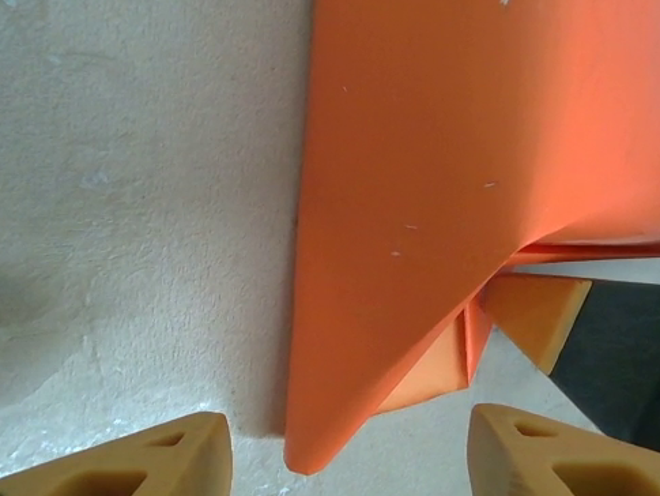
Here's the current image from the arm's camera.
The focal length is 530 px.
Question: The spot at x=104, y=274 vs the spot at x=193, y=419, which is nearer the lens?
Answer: the spot at x=193, y=419

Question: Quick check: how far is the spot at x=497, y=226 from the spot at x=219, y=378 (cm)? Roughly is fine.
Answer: approx. 8 cm

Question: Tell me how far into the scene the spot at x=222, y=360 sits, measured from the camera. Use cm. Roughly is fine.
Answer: approx. 14 cm

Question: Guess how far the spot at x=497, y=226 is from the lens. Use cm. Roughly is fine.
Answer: approx. 9 cm

